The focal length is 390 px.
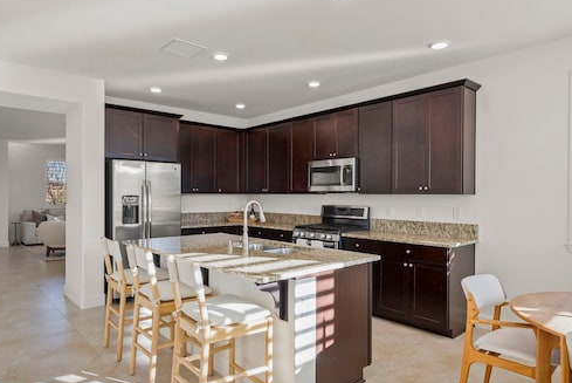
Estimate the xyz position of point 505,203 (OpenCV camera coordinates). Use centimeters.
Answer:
(206, 11, 379)

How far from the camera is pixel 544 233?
3.55 m

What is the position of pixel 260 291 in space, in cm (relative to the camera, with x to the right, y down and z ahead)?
(-17, 63, 248)

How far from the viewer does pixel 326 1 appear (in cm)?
266

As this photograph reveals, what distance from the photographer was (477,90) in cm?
397

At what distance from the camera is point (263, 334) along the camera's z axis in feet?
8.19

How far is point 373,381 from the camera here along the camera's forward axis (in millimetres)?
2750

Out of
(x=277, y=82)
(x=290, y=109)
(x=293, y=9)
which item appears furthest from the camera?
(x=290, y=109)

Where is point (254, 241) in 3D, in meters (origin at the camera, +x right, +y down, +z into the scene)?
(-0.27, 0.43, 3.32)

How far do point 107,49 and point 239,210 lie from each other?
371 cm

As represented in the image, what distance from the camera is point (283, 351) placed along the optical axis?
230 centimetres

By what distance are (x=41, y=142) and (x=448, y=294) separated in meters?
9.93

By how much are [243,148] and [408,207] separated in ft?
9.45

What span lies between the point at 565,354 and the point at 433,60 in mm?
2915

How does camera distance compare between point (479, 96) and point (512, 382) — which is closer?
point (512, 382)

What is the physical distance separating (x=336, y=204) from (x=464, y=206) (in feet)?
5.65

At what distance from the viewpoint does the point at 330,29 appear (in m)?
3.12

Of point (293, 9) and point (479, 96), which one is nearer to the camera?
point (293, 9)

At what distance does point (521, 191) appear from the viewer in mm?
3694

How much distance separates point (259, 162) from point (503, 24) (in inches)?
148

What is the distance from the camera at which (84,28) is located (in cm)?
299

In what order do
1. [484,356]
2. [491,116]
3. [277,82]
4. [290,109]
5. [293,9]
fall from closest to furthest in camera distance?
[484,356] < [293,9] < [491,116] < [277,82] < [290,109]

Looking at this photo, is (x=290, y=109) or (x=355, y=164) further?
(x=290, y=109)
